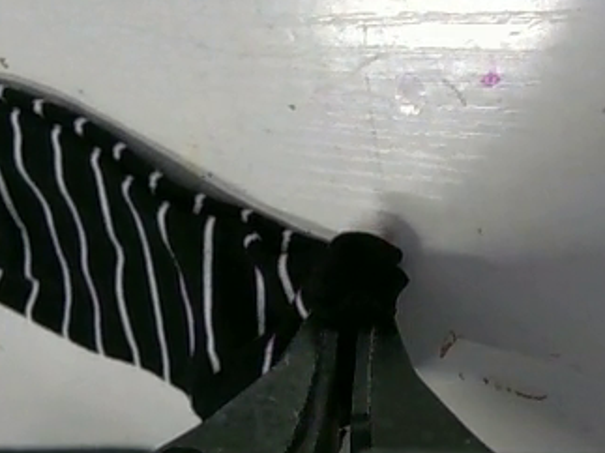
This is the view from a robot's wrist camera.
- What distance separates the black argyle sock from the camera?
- approx. 0.178 metres
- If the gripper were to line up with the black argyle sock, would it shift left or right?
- left
